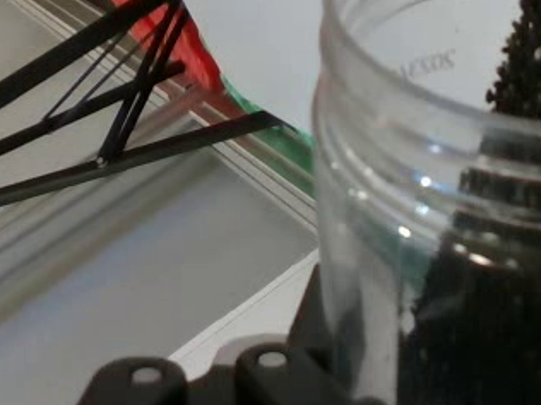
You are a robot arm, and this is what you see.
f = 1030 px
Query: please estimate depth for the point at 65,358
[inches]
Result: About 38.9 in
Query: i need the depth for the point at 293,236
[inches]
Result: About 39.1 in
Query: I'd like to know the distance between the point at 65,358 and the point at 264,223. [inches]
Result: About 8.9 in
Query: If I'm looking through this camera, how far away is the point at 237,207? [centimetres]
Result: About 107.1 cm
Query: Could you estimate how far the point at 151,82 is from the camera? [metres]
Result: About 0.883 m
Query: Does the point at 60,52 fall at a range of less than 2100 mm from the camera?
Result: Yes
